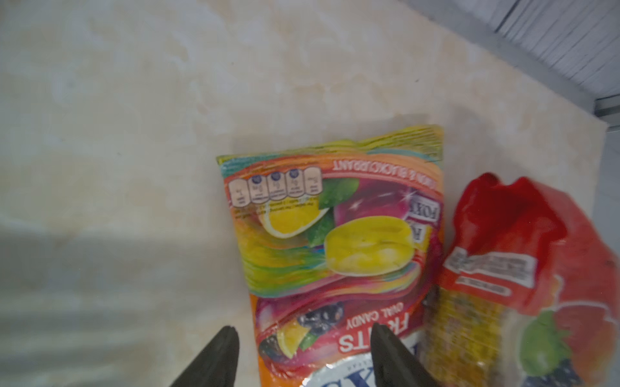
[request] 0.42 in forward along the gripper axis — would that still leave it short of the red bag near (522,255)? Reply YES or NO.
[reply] YES
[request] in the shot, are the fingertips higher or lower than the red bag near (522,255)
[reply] lower
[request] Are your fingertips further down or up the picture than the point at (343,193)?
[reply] down
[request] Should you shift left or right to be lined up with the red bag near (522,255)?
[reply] right
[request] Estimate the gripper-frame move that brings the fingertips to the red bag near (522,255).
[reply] 4.2 in to the right, 0.8 in up, 0.9 in forward
